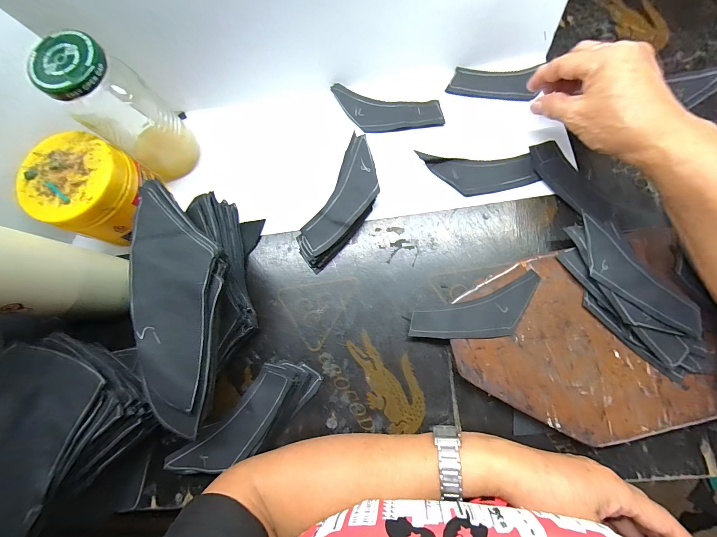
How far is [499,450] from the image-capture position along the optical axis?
249mm

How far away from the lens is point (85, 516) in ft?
1.043

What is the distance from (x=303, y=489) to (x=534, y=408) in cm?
21.3

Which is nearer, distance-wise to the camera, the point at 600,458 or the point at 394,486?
the point at 394,486

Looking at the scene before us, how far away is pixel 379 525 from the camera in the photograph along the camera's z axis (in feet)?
0.645

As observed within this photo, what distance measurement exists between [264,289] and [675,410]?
0.405 m

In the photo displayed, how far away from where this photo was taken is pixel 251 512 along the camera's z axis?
0.221 metres

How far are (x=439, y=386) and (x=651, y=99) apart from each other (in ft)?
0.965

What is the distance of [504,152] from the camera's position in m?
0.342

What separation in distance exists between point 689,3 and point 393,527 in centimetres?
62.7

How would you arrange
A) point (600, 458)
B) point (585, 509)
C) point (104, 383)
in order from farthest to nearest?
1. point (600, 458)
2. point (104, 383)
3. point (585, 509)

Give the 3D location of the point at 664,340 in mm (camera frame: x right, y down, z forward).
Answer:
(272, 64, 268)

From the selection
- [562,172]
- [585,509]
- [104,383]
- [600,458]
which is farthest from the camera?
[562,172]

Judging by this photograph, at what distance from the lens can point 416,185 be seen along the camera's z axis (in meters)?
0.435

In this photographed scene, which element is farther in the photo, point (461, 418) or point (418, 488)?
point (461, 418)

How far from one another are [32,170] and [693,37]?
705mm

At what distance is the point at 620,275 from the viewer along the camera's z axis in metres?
0.278

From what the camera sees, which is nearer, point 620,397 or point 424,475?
point 424,475

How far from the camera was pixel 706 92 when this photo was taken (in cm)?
32.9

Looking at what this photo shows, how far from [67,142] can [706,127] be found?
0.517 meters

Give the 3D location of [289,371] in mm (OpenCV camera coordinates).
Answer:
(-67, 101, 294)

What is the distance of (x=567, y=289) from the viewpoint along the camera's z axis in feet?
0.956

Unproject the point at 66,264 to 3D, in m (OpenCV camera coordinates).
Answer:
(-0.352, -0.005, 0.364)
